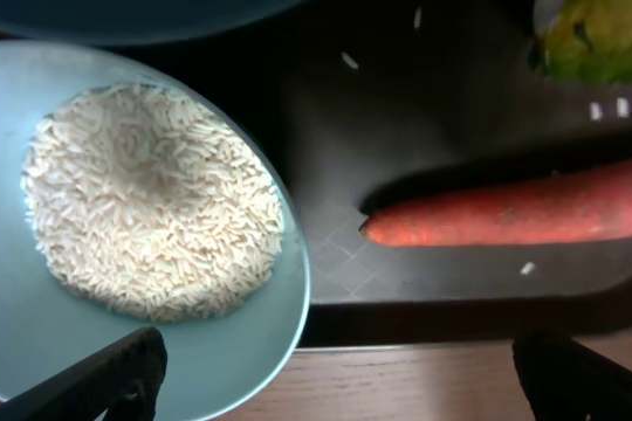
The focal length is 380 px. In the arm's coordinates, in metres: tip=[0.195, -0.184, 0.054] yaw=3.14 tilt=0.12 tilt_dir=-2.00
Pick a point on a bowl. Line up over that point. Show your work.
Bowl: pixel (35, 328)
Going straight down, the gripper lands at: (331, 240)
Gap right in the image ≈ -0.107 m
Gap up in the image ≈ -0.022 m
Image right, in the arm's axes = (cos(yaw), sin(yaw)) = (cos(3.14), sin(3.14)) = (-1.000, 0.002)
Image up, in the arm's axes = (-sin(yaw), cos(yaw)) = (-0.002, -1.000)
Move = gap right * image right + gap up * image up = -0.107 * (-1.000, 0.002) + (-0.022) * (-0.002, -1.000) = (0.107, 0.022) m
Goal = tip + move = (0.195, -0.184) + (0.107, 0.022) = (0.302, -0.162) m
Distance to move = sqrt(0.107^2 + 0.022^2) = 0.109 m
Lined up before moving (within 0.02 m)? 0.109 >= 0.02, so no
